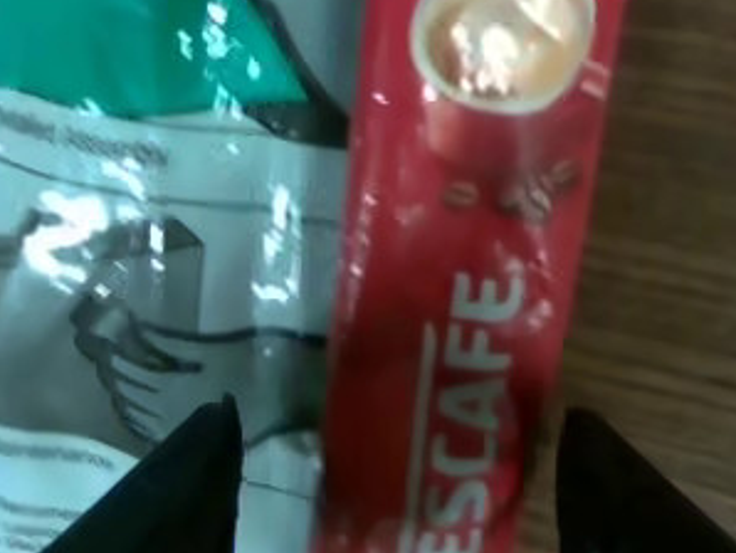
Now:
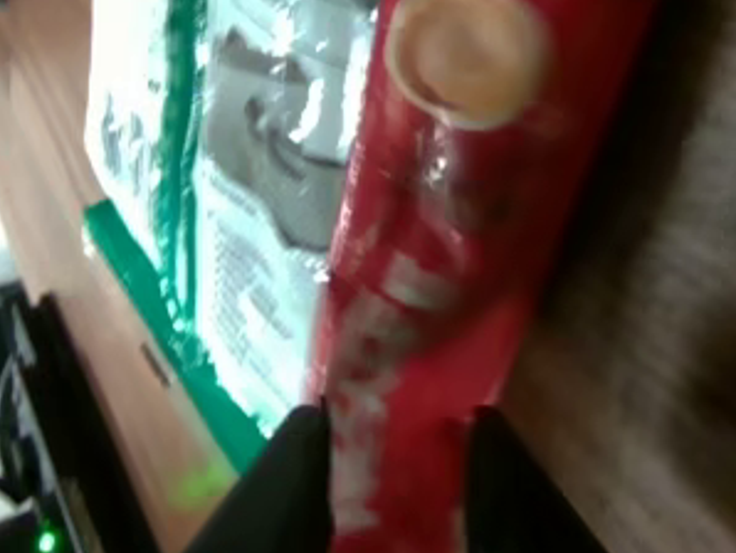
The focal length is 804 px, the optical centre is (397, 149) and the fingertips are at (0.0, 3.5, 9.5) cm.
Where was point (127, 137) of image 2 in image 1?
out of view
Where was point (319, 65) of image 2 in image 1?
[220, 214]
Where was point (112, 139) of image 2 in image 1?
out of view
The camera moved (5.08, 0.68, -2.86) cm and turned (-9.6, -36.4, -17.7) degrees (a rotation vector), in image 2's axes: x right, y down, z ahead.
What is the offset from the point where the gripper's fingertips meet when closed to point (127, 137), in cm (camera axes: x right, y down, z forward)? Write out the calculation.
Same point in image 1: out of view, so can't triangulate
Estimated depth ~ 20.0 cm
Right of the camera = (x - centre x) * depth / focal length = (127 - 397) * 20.0 / 804 = -6.7 cm
Down from the camera = (y - centre y) * depth / focal length = (137 - 149) * 20.0 / 804 = -0.3 cm
From the fingertips = (right, down, depth) - fingertips = (-6.7, -0.3, 20.0) - (0.0, 3.5, 9.5) = (-6.7, -3.8, 10.5) cm
Between the fingers? no
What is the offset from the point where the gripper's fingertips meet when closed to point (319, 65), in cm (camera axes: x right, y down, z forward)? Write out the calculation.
Same point in image 1: (220, 214)
Lens distortion: small
With the camera's turn undone = (220, 214) rotated by (9.6, 36.4, 17.7) degrees = (757, 100)
Disparity in x = 757 - 319 = 438 px
Pixels from centre = 757 - 397 = 360 px
Depth = (focal length * move right - pixels from centre * move ahead) / disparity = (804 * 5.08 - 360 * (-2.86)) / 438 = (4084.32 - (-1029.6)) / 438 = 5113.92 / 438 = 11.7 cm
Right of the camera = (x - centre x) * depth / focal length = (319 - 397) * 11.7 / 804 = -1.1 cm
Down from the camera = (y - centre y) * depth / focal length = (65 - 149) * 11.7 / 804 = -1.2 cm
From the fingertips = (right, down, depth) - fingertips = (-1.1, -1.2, 11.7) - (0.0, 3.5, 9.5) = (-1.1, -4.7, 2.2) cm
Between the fingers? no
